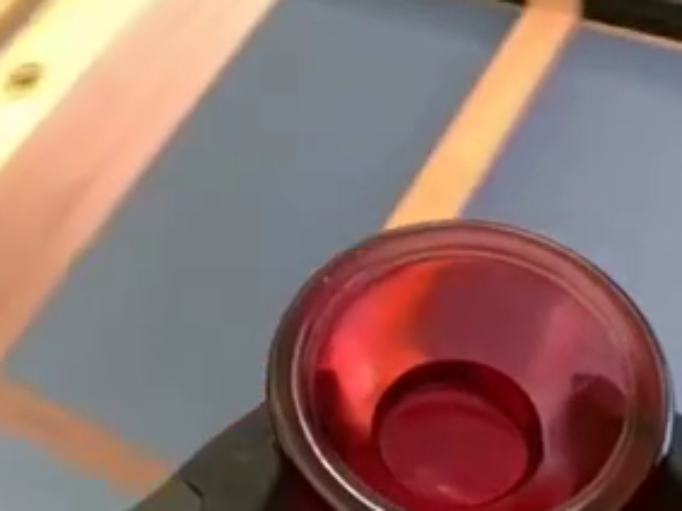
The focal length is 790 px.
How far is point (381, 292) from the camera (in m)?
0.097
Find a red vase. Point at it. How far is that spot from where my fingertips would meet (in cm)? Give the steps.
Where the fingertips would meet: at (450, 423), depth ≈ 10.9 cm
Red vase: at (468, 389), depth ≈ 10.7 cm
Forward = object depth - fingertip depth = 10.7 - 10.9 = -0.2 cm
Right of the fingertips ≈ 0.2 cm
Down from the fingertips ≈ -0.5 cm
Distance = sqrt(forward^2 + right^2 + down^2) = sqrt((-0.2)^2 + 0.2^2 + (-0.5)^2) = 0.6 cm
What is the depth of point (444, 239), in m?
0.096
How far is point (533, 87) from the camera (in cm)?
31.6
